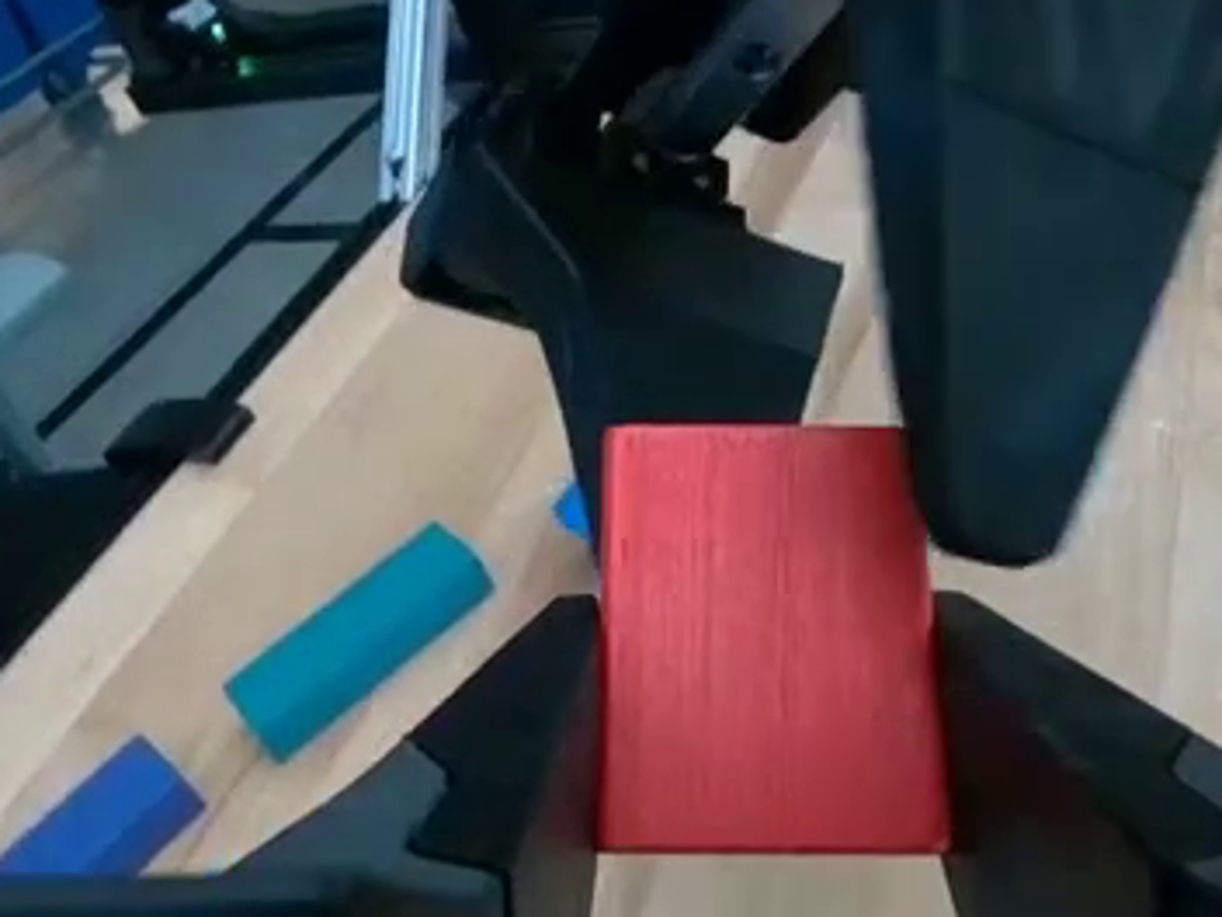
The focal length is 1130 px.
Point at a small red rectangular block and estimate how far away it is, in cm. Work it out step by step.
Pixel: (768, 599)
Endpoints: (774, 428), (774, 852)
Span in the image = 852 - 428 = 424 px
True span ~ 3.7 cm
Distance = focal length * true span / span in the image = 1130 * 3.7 / 424 = 9.9 cm
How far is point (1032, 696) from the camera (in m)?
0.082
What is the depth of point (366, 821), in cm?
6.3
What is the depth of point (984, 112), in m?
0.089
